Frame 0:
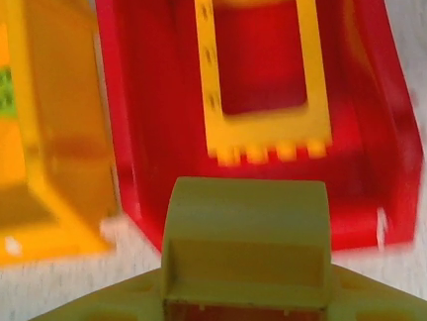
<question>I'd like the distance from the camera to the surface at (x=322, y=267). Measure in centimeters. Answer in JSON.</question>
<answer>{"value_cm": 6.8}</answer>
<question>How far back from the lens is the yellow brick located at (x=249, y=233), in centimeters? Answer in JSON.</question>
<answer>{"value_cm": 6.8}</answer>
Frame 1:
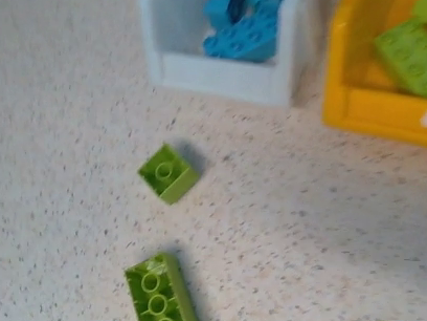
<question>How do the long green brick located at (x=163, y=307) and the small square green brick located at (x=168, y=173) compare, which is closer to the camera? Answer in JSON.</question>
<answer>{"value": "long green brick"}</answer>
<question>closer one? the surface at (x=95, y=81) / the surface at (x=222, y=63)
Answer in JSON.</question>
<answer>{"value": "surface at (x=222, y=63)"}</answer>
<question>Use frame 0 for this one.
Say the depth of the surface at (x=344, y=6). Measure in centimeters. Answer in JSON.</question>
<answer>{"value_cm": 17.9}</answer>
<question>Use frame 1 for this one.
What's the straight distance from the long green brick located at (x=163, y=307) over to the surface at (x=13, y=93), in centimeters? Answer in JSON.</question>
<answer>{"value_cm": 28.9}</answer>
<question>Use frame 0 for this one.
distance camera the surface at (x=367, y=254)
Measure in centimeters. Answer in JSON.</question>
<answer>{"value_cm": 21.1}</answer>
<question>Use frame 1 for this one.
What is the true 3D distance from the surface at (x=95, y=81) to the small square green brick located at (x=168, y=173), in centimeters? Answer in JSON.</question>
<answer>{"value_cm": 14.4}</answer>
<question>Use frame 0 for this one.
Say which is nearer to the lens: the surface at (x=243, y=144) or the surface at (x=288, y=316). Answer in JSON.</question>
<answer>{"value": "surface at (x=288, y=316)"}</answer>
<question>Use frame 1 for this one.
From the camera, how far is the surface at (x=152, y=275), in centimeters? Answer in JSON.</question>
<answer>{"value_cm": 27.7}</answer>
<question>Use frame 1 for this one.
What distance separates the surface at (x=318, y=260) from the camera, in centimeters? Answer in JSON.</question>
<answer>{"value_cm": 26.0}</answer>
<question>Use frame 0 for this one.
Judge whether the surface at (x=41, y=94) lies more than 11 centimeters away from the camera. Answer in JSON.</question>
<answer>{"value": true}</answer>
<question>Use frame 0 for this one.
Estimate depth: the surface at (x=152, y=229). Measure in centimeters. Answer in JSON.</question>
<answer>{"value_cm": 16.5}</answer>
